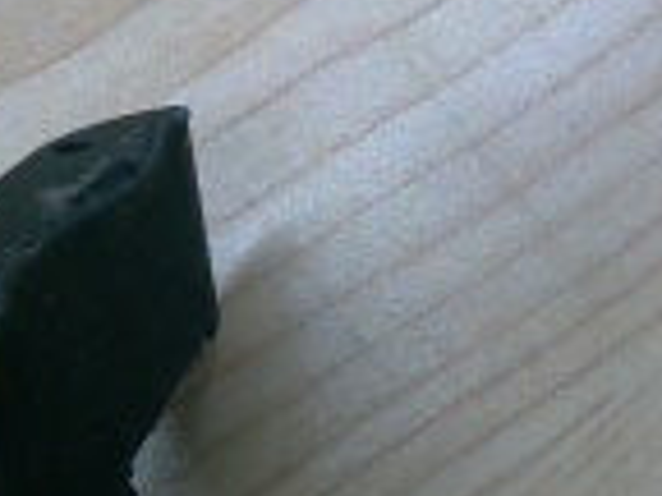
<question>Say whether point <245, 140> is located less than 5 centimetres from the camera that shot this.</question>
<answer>No</answer>
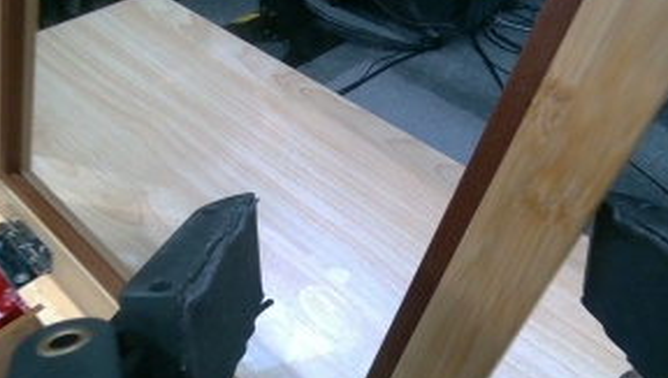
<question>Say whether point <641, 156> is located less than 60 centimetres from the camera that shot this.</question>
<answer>No</answer>
